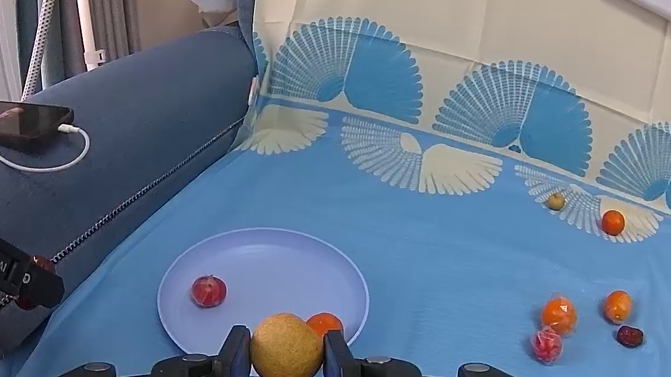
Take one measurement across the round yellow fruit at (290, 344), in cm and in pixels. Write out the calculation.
Physical span: about 2.2 cm
Endpoints: (259, 376), (310, 326)
Span in the image = sqrt((310 - 259)^2 + (376 - 326)^2) = 71 px
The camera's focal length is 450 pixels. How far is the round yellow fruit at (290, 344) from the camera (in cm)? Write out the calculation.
Distance = focal length * physical span / span in the image = 450 * 2.2 / 71 = 13.9 cm
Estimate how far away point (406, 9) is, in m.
0.639
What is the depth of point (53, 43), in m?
0.821
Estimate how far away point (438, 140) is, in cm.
70.7
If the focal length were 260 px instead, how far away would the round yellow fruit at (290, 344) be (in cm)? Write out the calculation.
Distance = focal length * physical span / span in the image = 260 * 2.2 / 71 = 8.1 cm
